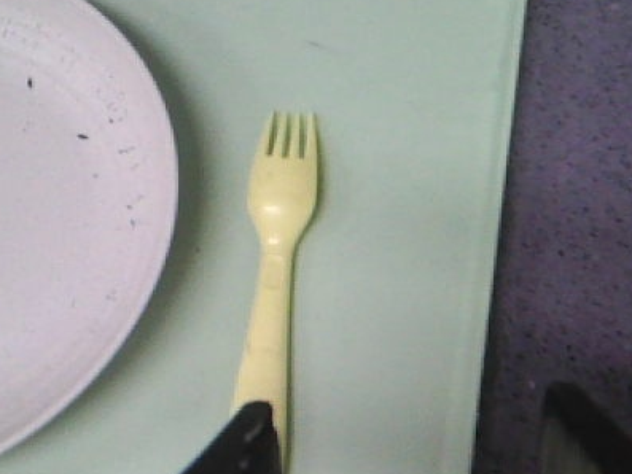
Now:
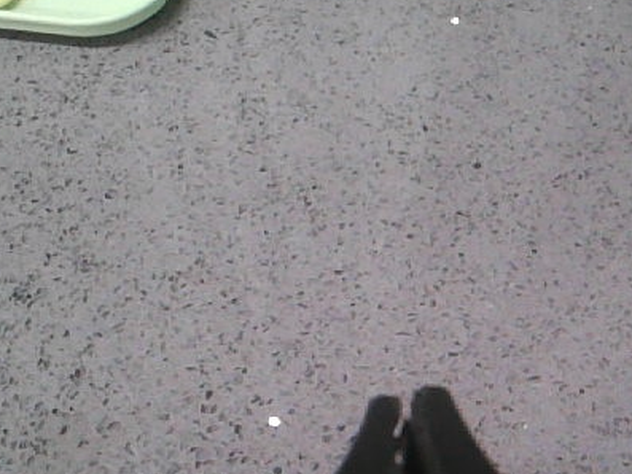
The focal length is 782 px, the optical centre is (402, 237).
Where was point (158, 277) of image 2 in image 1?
out of view
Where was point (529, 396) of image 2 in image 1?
out of view
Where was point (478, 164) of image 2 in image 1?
out of view
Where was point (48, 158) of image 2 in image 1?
out of view
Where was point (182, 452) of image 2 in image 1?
out of view
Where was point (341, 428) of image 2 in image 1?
out of view
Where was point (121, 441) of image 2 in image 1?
out of view
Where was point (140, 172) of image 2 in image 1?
out of view
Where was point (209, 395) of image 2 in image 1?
out of view
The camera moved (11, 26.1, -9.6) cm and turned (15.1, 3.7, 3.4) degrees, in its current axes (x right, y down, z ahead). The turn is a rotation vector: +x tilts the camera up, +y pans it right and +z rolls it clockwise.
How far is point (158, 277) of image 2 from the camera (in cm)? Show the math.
Same point in image 1: out of view, so can't triangulate
Depth ~ 26.7 cm
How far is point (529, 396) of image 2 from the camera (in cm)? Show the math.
Same point in image 1: out of view, so can't triangulate
Depth ~ 25.6 cm
